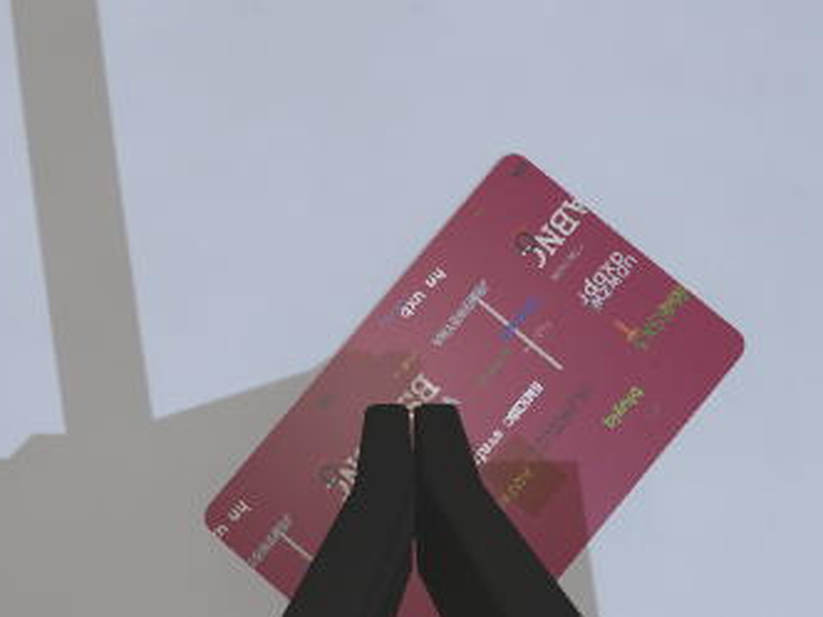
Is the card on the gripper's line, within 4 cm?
Yes
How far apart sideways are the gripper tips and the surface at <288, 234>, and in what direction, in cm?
Left 2.1 cm
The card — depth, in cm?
17.2 cm
